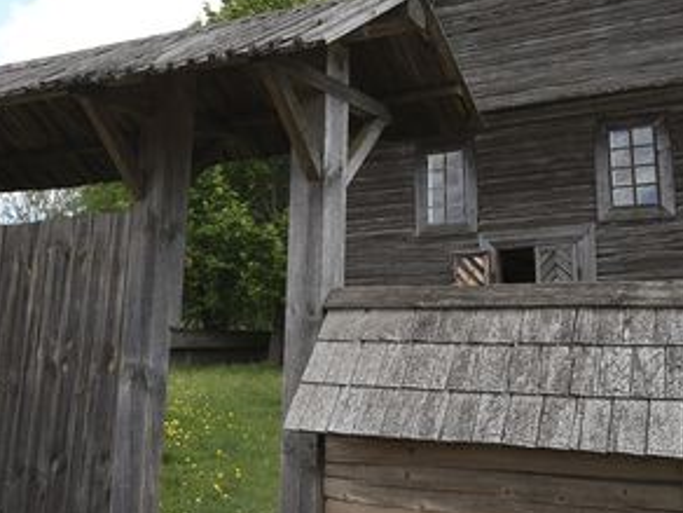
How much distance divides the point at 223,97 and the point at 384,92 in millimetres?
1421

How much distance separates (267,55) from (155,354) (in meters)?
2.28

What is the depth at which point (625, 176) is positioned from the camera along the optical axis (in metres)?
12.0

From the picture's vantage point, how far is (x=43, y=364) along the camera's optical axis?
675 centimetres

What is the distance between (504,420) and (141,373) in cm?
282

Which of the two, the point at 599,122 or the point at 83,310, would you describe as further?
the point at 599,122

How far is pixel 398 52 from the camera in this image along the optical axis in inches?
249

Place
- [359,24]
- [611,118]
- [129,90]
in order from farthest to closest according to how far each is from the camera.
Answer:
[611,118] > [129,90] > [359,24]

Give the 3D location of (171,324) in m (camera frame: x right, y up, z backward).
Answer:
(-1.18, -0.44, -6.32)

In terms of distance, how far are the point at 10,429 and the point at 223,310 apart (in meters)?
21.8

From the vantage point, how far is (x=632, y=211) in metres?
11.8

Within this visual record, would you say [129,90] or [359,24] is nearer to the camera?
[359,24]

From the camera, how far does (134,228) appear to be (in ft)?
20.4

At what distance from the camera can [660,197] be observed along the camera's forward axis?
37.8 feet

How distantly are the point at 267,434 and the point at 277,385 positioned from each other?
17.2 ft

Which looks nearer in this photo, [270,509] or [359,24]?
[359,24]

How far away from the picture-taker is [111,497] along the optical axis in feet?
20.2

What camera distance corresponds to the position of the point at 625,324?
439 centimetres

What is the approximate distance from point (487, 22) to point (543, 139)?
7.41 ft

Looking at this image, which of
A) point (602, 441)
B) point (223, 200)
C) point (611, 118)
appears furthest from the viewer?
point (223, 200)

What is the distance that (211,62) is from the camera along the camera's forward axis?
5.23m

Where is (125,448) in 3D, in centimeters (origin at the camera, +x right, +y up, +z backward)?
(-143, -126, -614)

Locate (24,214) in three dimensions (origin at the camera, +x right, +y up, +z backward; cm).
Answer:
(-2030, 319, -5724)
